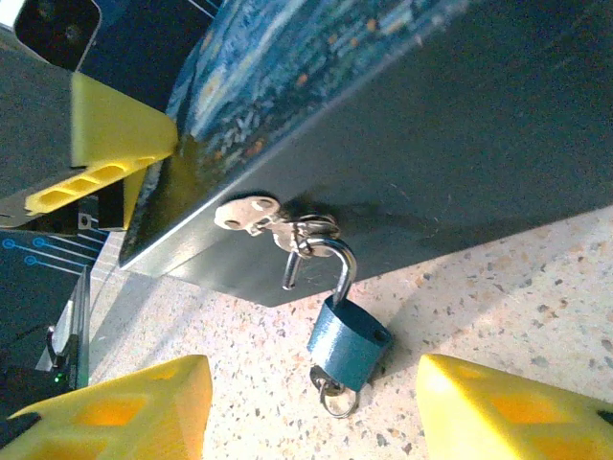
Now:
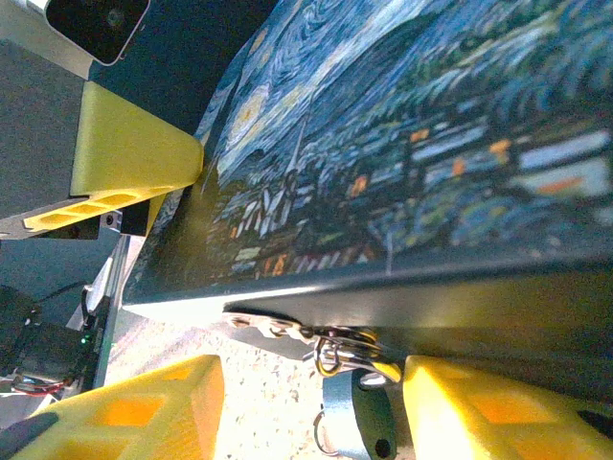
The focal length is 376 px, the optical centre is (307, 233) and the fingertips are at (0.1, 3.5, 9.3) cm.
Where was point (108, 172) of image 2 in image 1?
[101, 145]
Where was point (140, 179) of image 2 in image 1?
[128, 150]
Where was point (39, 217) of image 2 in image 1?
[39, 194]
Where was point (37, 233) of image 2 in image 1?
[34, 217]
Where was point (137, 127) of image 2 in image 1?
[122, 109]
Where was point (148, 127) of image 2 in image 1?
[129, 107]
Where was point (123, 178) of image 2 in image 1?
[114, 150]
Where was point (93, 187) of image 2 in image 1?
[90, 158]
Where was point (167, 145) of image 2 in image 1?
[146, 121]
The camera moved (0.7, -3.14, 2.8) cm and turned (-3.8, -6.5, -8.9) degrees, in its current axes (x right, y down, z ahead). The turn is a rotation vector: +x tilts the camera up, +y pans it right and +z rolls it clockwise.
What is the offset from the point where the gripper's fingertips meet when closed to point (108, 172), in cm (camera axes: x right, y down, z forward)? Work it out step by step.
Match in image 1: (101, 145)
Lens distortion: small
Corrected for the turn = (101, 145) rotated by (3.8, 6.5, 8.9) degrees = (167, 97)
Parallax in y = 97 − 172 = -75 px
Pixels from centre = 97 − 233 = -136 px
Depth = (focal length × move down − pixels from centre × move ahead) ÷ parallax = (376 × (-3.14) − (-136) × 2.8) ÷ (-75) = (-1180.64 − (-380.8)) ÷ (-75) = -799.84 ÷ (-75) = 10.7 cm
Right of the camera = (x − centre x) × depth ÷ focal length = (108 − 307) × 10.7 ÷ 376 = -5.7 cm
Down from the camera = (y − centre y) × depth ÷ focal length = (172 − 233) × 10.7 ÷ 376 = -1.7 cm
Offset = (right, down, depth) − fingertips = (-5.7, -1.7, 10.7) − (0.1, 3.5, 9.3) = (-5.8, -5.2, 1.4) cm
Between the fingers? no
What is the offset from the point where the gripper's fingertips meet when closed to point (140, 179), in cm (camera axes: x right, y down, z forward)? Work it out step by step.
Match in image 1: (128, 150)
Lens distortion: small
Corrected for the turn = (128, 150) rotated by (3.8, 6.5, 8.9) degrees = (191, 105)
Parallax in y = 105 − 179 = -74 px
Pixels from centre = 105 − 233 = -128 px
Depth = (focal length × move down − pixels from centre × move ahead) ÷ parallax = (376 × (-3.14) − (-128) × 2.8) ÷ (-74) = (-1180.64 − (-358.4)) ÷ (-74) = -822.24 ÷ (-74) = 11.1 cm
Right of the camera = (x − centre x) × depth ÷ focal length = (140 − 307) × 11.1 ÷ 376 = -4.9 cm
Down from the camera = (y − centre y) × depth ÷ focal length = (179 − 233) × 11.1 ÷ 376 = -1.6 cm
Offset = (right, down, depth) − fingertips = (-4.9, -1.6, 11.1) − (0.1, 3.5, 9.3) = (-5.0, -5.1, 1.8) cm
Between the fingers? no
